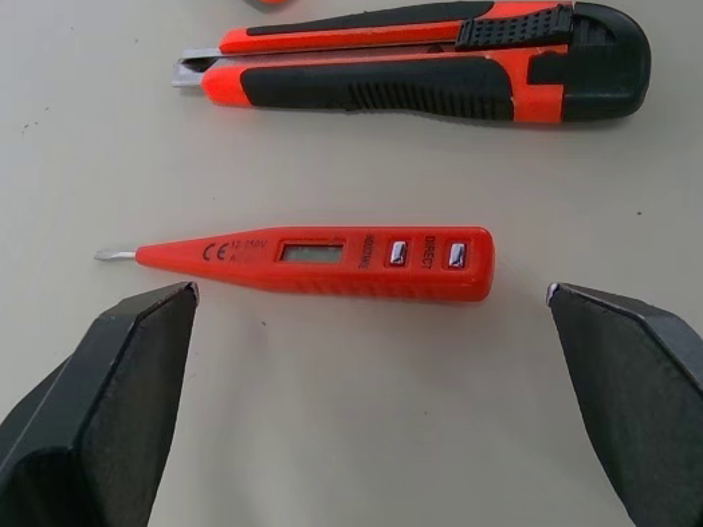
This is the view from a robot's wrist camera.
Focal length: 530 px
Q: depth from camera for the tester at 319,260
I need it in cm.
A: Roughly 13.1 cm.
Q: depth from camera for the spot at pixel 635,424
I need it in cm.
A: Roughly 7.6 cm.
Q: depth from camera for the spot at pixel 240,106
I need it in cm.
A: Roughly 17.7 cm.
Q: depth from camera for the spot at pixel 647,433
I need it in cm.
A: Roughly 7.3 cm.
